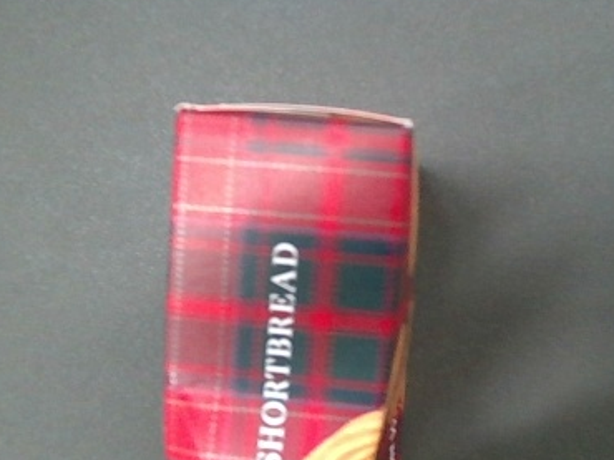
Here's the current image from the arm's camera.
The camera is two hundred nine millimetres above the table.
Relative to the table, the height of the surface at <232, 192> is one hundred seven millimetres.
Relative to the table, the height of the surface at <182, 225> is one hundred eight millimetres.
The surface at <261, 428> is one hundred seven millimetres above the table.
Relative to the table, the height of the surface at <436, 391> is zero millimetres.
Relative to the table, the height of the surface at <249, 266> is one hundred seven millimetres.
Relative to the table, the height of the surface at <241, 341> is one hundred seven millimetres.
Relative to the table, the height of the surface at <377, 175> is one hundred five millimetres.
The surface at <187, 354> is one hundred eight millimetres above the table.
